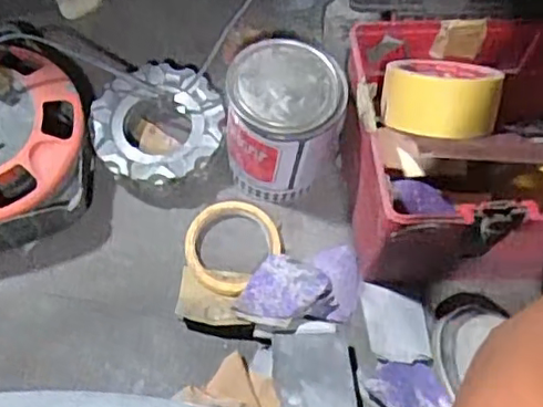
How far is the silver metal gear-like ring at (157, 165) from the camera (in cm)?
67.7
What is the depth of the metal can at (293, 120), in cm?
63.1
